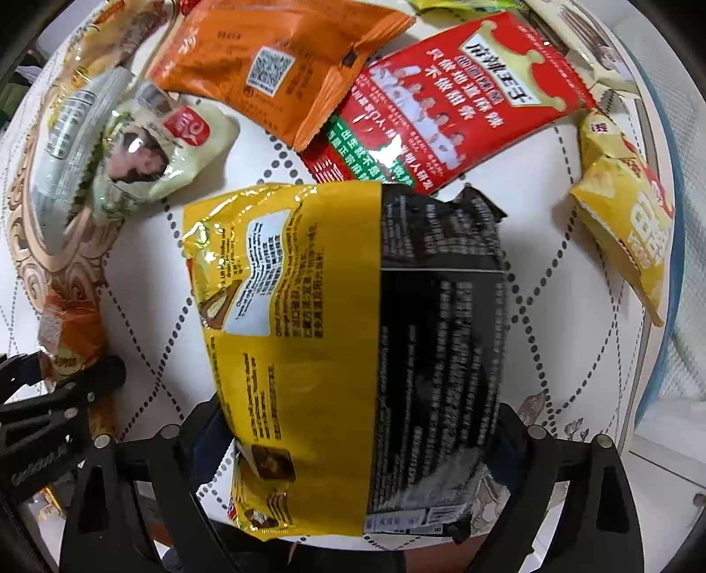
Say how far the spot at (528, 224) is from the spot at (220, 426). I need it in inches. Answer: 6.6 inches.
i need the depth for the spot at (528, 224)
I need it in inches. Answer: 4.8 inches.
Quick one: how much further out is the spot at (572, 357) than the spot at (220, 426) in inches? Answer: 2.0 inches.
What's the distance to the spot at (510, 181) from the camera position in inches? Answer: 4.7 inches.
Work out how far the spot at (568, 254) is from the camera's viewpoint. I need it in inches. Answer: 4.8 inches.
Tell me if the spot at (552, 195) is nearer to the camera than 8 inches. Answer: Yes.
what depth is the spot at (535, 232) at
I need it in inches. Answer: 4.8 inches.
